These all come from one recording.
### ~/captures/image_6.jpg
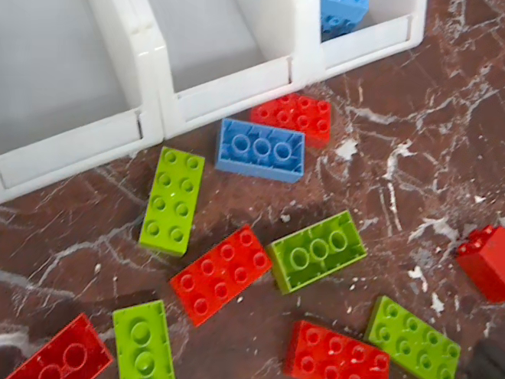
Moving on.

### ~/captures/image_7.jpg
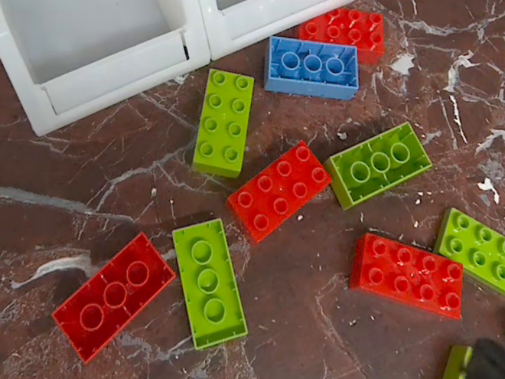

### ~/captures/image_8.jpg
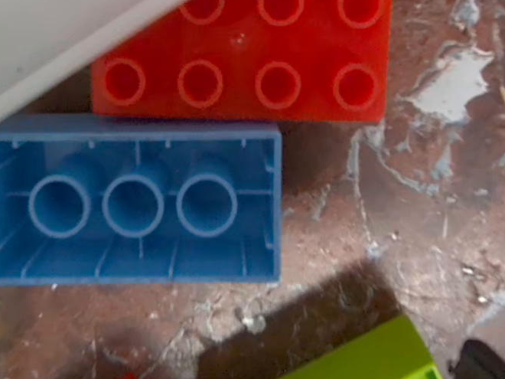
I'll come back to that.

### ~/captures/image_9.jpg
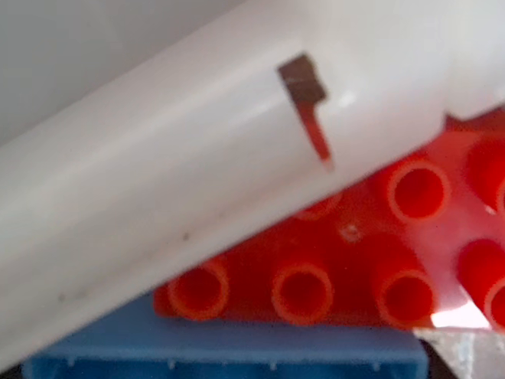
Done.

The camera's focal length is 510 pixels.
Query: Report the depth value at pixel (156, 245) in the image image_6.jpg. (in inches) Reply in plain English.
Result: In camera coordinates, pixel (156, 245) in the image image_6.jpg has a depth of 14 inches.
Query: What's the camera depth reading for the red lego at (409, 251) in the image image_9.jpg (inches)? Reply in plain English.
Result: The depth of the red lego at (409, 251) in the image image_9.jpg is 3 inches.
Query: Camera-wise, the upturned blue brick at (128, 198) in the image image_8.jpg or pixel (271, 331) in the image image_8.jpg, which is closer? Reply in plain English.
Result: Between the upturned blue brick at (128, 198) in the image image_8.jpg and pixel (271, 331) in the image image_8.jpg, the one closer to the camera is the upturned blue brick at (128, 198) in the image image_8.jpg.
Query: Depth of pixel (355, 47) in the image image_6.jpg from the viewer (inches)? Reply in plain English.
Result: The z-distance from the camera to pixel (355, 47) in the image image_6.jpg is 16 inches.
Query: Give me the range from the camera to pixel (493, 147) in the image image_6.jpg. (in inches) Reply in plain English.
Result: The camera is separated from pixel (493, 147) in the image image_6.jpg by 18 inches.
